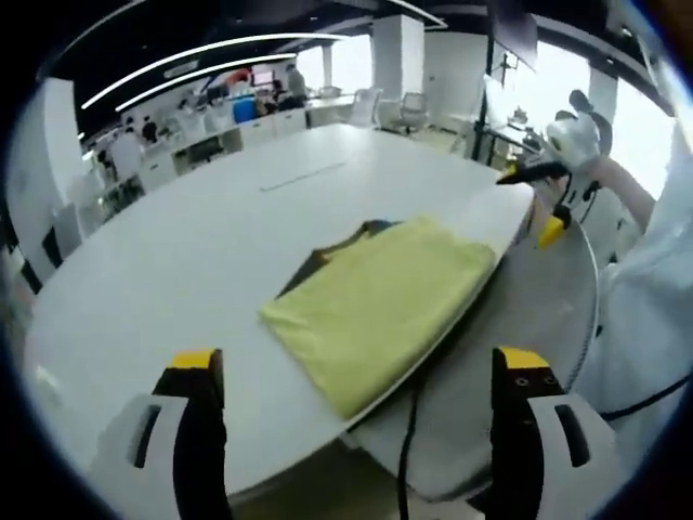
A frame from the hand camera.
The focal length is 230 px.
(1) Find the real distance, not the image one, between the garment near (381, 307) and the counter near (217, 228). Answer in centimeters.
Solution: 42.8 centimetres.
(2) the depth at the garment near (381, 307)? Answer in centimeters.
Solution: 31.5 centimetres.
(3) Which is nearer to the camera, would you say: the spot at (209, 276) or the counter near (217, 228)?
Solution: The spot at (209, 276).
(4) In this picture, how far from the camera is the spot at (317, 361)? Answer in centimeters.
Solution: 25.6 centimetres.
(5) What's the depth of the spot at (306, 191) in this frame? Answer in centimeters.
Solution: 58.6 centimetres.
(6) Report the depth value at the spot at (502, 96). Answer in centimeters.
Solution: 77.3 centimetres.
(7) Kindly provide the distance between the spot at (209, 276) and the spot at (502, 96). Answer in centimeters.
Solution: 138.1 centimetres.
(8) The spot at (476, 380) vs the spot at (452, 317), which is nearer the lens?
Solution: The spot at (476, 380).
